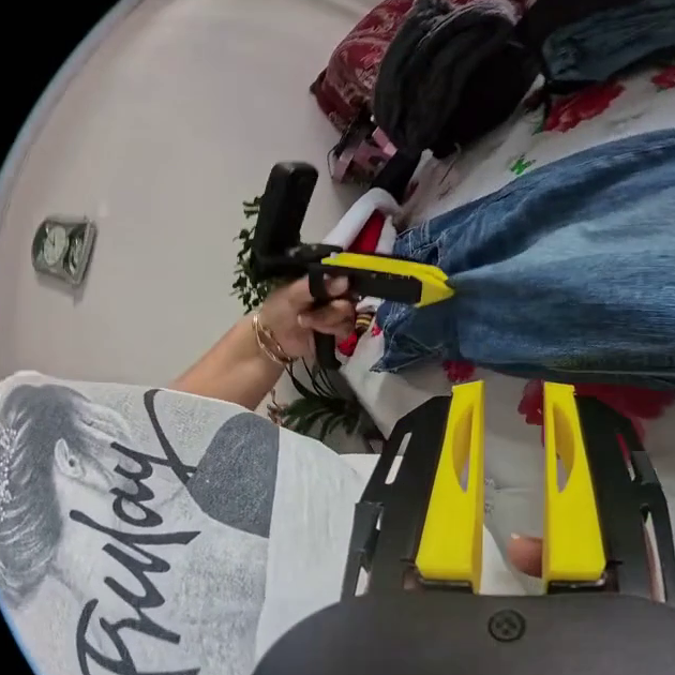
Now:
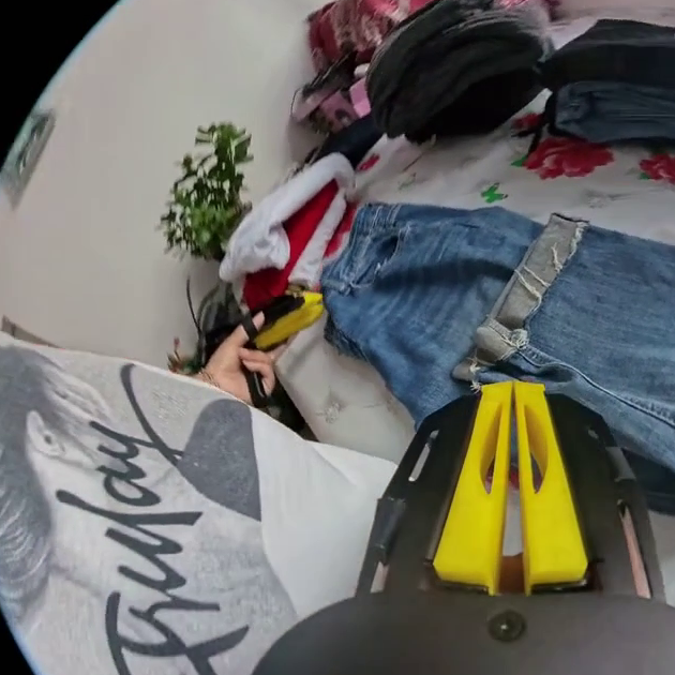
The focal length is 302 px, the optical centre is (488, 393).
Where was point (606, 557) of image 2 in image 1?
on the gripper
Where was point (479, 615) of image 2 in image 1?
on the gripper
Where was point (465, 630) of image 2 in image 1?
on the gripper
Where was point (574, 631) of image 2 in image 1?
on the gripper
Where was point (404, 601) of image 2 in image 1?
on the gripper
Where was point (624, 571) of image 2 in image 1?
on the gripper
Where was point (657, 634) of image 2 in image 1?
on the gripper
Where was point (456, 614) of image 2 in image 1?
on the gripper
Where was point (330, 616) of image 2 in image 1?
on the gripper
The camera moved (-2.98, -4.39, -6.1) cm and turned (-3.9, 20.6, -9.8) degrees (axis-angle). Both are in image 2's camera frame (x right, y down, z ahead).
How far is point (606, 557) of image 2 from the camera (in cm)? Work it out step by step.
In image 1: it moves with the camera, so can't triangulate
Depth ≈ 5.9 cm
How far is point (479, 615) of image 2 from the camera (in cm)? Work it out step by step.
In image 1: it moves with the camera, so can't triangulate
Depth ≈ 4.6 cm
